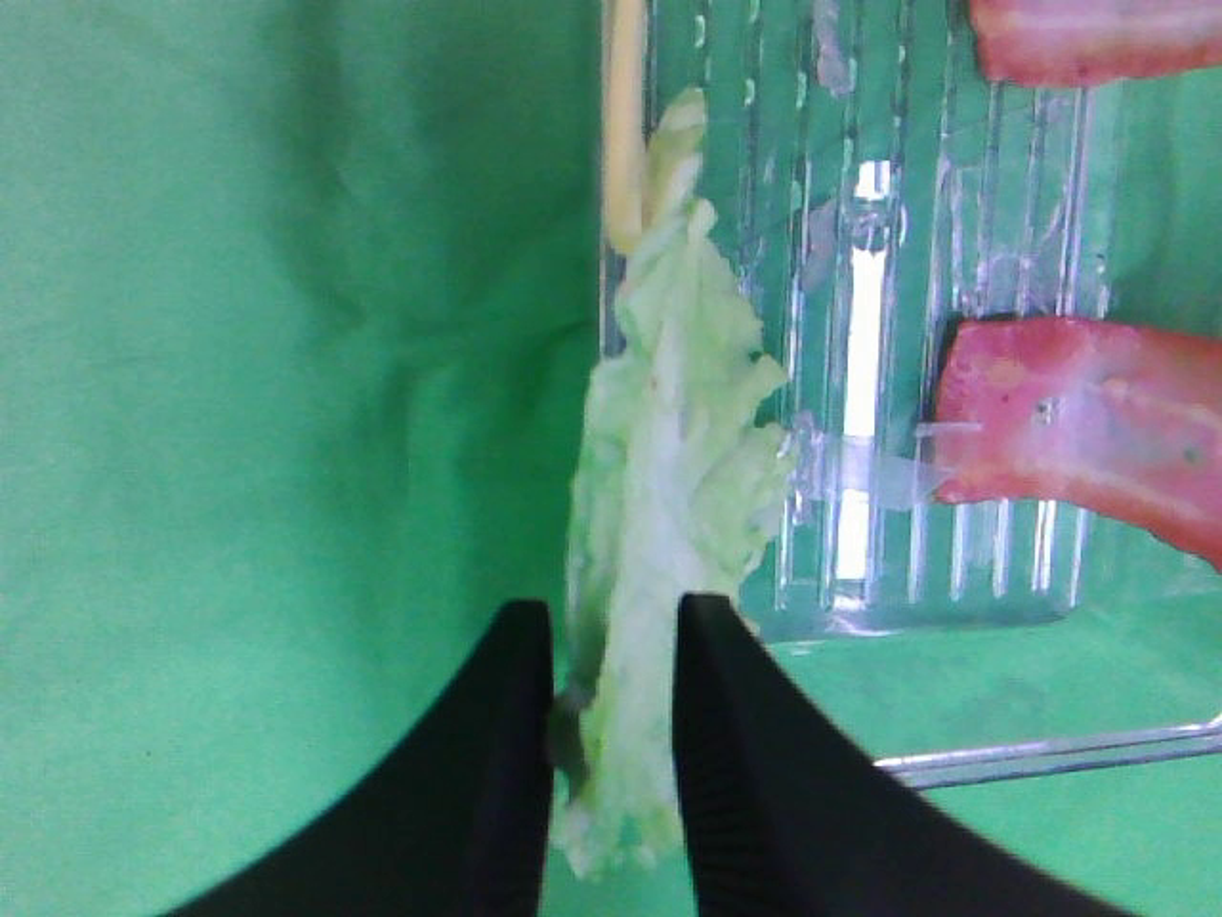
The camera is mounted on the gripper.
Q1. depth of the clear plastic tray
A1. I'd estimate 20 cm.

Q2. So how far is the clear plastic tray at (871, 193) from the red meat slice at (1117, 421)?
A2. Close to 7 cm.

